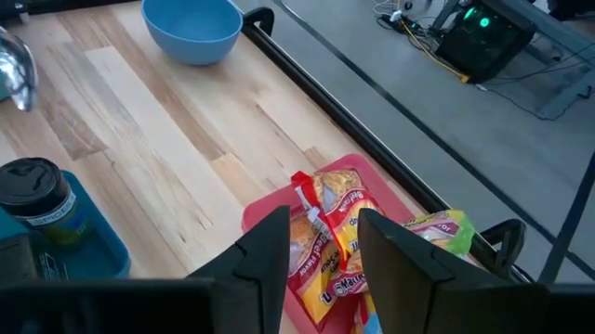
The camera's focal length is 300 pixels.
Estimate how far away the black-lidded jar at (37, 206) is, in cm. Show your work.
Physical span ≈ 5.1 cm
Endpoints: (24, 225), (62, 174)
Span in the image = √((62 − 24)² + (225 − 174)²) = 64 px
Depth = focal length × physical span ÷ span in the image = 300 × 5.1 ÷ 64 = 23.9 cm
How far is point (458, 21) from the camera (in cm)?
241.6
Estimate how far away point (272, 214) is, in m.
0.10
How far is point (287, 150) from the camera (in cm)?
45.9
